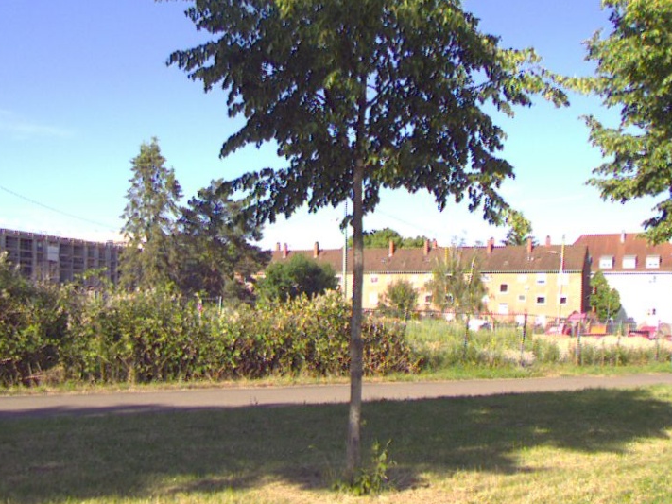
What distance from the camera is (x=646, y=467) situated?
434 inches

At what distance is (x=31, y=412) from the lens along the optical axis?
13179mm

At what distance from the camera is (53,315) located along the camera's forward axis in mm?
18308

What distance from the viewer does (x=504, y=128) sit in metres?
10.1

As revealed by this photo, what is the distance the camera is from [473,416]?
15.8m

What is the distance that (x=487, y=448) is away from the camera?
12042mm

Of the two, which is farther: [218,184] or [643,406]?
[643,406]

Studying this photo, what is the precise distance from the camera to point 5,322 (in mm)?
16942

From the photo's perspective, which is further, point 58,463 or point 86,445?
point 86,445

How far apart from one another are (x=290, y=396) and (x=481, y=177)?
9.09 m

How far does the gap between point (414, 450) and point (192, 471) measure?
140 inches

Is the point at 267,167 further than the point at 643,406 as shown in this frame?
No

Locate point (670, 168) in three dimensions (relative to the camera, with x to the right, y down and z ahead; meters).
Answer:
(5.73, -1.35, 17.76)

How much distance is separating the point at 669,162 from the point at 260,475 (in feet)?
36.9

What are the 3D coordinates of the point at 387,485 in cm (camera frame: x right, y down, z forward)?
(48, 216, 907)

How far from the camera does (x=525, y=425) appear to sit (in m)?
14.8

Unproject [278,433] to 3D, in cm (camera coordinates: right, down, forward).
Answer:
(-78, 229, 1223)

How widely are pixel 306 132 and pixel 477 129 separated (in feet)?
7.64

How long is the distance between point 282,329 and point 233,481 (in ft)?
45.9

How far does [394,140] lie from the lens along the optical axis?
8.96 metres

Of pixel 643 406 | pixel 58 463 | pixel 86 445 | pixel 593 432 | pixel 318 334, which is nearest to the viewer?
pixel 58 463

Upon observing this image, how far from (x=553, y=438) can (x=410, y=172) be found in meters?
5.75

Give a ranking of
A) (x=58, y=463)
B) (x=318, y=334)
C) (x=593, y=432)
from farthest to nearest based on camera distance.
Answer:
(x=318, y=334) → (x=593, y=432) → (x=58, y=463)
